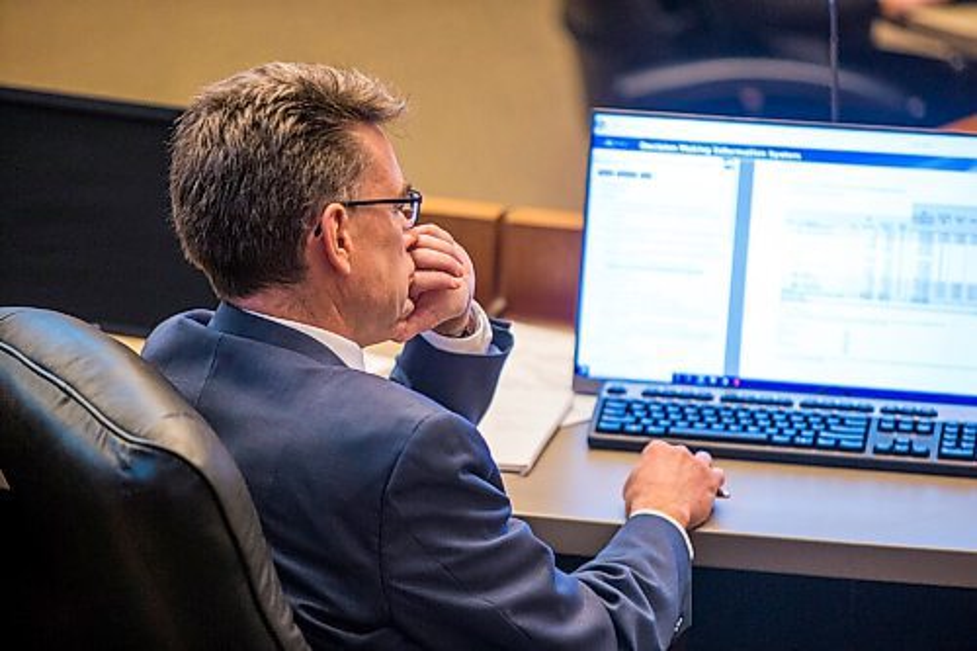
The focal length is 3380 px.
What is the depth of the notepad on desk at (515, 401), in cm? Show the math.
Endpoints: (371, 347), (533, 468)
True size ~ 25.8 cm
Size in the image = sqrt((533 - 371)**2 + (468 - 347)**2) = 202 px
Distance from the camera = focal length * true size / size in the image = 3380 * 25.8 / 202 = 431.7 cm
